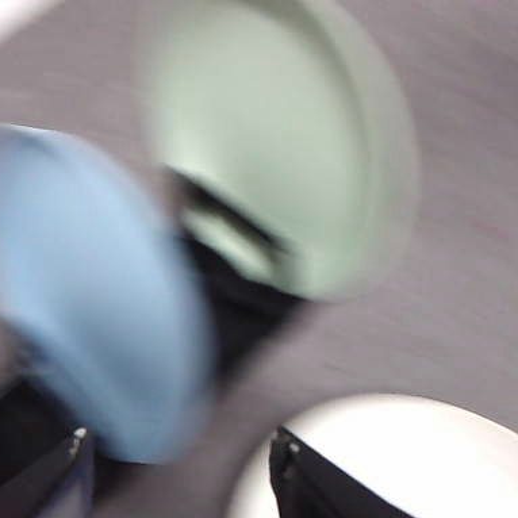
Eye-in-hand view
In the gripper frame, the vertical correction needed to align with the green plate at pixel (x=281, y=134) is 4.7 centimeters up.
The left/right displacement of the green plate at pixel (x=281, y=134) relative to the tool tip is 6.7 centimeters right.
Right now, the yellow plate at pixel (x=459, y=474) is 30.2 centimeters from the gripper tips.
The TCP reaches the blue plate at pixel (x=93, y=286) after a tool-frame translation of 6.0 centimeters left, 4.7 centimeters down and 27.8 centimeters forward.
